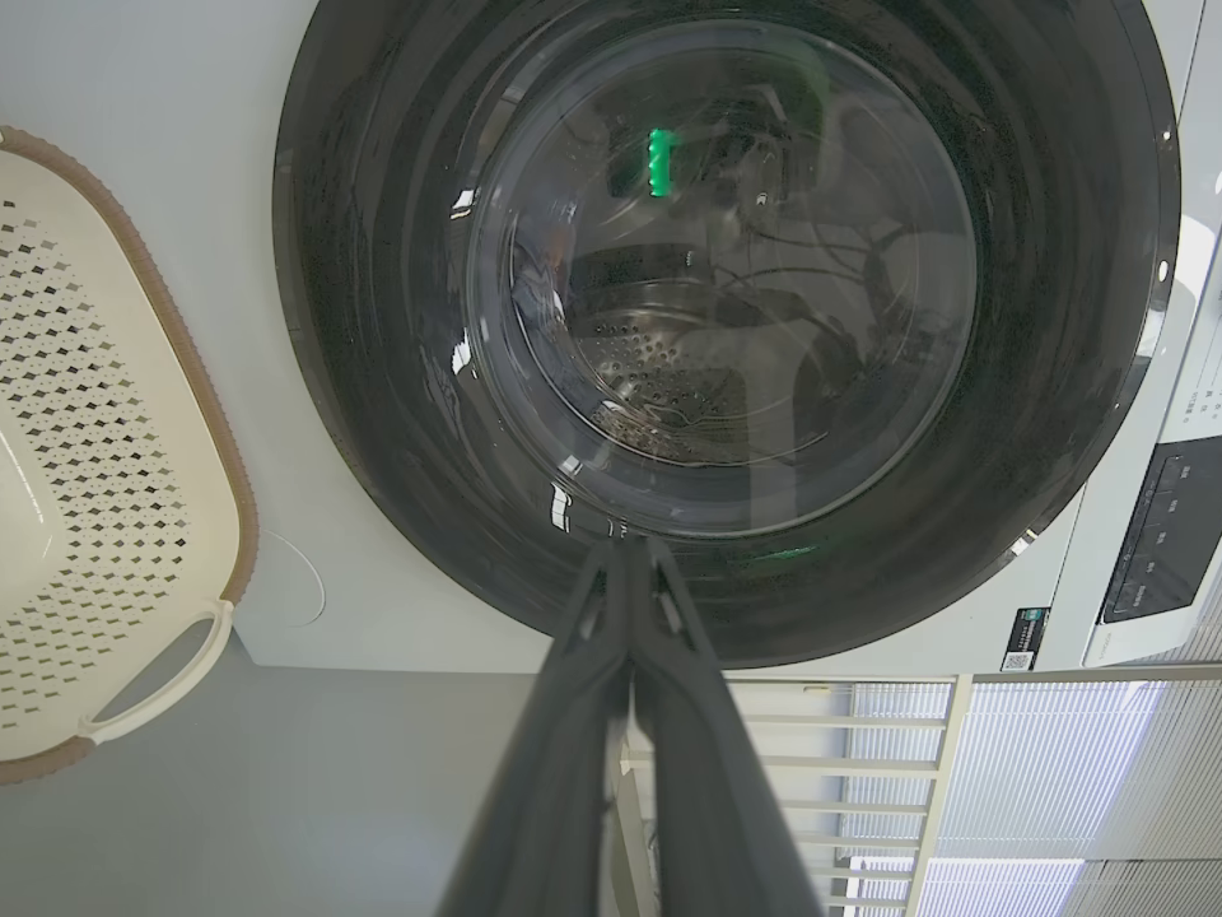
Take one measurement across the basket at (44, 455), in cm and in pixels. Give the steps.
True span ≈ 30.0 cm
Opposite edges: (44, 143), (44, 773)
Apparent span = 773 - 143 = 630 px
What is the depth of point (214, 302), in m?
0.378
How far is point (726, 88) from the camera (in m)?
0.315
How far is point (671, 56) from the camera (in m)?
0.303
